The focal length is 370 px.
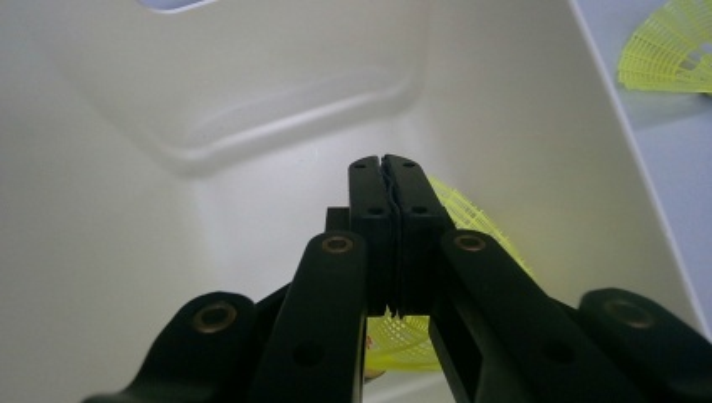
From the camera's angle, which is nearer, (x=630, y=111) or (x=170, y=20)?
(x=170, y=20)

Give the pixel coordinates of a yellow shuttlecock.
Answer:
(482, 220)

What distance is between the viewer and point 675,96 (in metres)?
0.250

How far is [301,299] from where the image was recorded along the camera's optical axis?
6.3cm

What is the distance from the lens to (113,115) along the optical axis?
18.9 centimetres

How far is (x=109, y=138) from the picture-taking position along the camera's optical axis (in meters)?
0.194

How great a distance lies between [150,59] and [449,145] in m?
0.178

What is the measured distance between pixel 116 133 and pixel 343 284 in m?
0.189

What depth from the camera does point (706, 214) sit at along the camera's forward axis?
0.242 m

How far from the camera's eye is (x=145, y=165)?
224 millimetres

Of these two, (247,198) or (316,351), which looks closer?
(316,351)

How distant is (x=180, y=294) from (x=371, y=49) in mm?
198

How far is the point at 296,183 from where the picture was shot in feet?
0.778

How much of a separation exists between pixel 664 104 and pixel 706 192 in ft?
0.213

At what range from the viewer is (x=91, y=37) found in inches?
6.20

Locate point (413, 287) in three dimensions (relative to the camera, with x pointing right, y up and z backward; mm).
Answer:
(14, -21, -89)

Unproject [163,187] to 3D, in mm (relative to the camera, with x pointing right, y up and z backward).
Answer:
(-123, 9, -232)

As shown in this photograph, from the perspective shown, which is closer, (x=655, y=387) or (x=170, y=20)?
(x=655, y=387)
